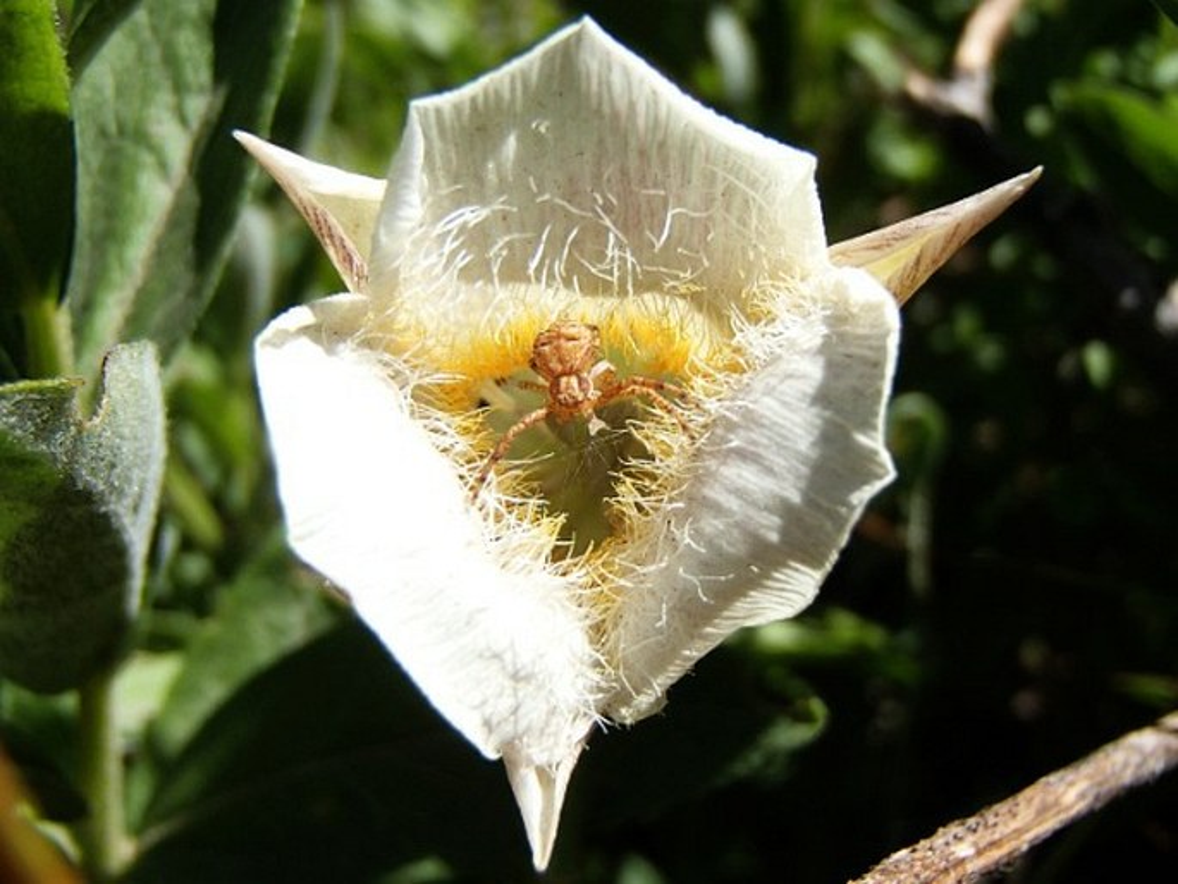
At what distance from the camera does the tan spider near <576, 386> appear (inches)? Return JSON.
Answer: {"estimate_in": 5.4}
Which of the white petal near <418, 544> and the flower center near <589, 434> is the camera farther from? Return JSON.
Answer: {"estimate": "flower center"}
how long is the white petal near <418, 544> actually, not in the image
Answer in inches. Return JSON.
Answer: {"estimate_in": 1.1}
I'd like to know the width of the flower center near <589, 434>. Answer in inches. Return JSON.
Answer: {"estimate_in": 0.6}
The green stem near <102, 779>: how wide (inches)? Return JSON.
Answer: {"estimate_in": 0.1}
